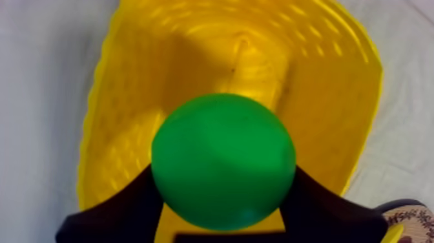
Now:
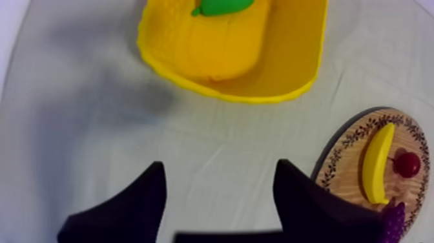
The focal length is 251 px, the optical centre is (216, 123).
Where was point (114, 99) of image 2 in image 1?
hidden
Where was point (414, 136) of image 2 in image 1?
[423, 225]
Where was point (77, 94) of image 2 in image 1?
[47, 181]
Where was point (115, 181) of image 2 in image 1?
out of view
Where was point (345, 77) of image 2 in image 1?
[364, 173]
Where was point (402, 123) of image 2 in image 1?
[414, 215]
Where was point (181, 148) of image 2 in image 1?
out of view
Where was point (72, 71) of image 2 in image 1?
[37, 156]
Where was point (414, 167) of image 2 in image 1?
out of view
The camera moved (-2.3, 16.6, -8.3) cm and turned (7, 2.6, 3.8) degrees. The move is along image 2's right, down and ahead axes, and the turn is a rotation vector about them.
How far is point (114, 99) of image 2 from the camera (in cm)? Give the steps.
Same point in image 1: hidden, so can't triangulate
Estimated depth ≈ 33.6 cm
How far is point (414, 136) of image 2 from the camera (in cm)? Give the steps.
Same point in image 1: (423, 225)
Lens distortion: too large to triangulate
Estimated depth ≈ 37.7 cm
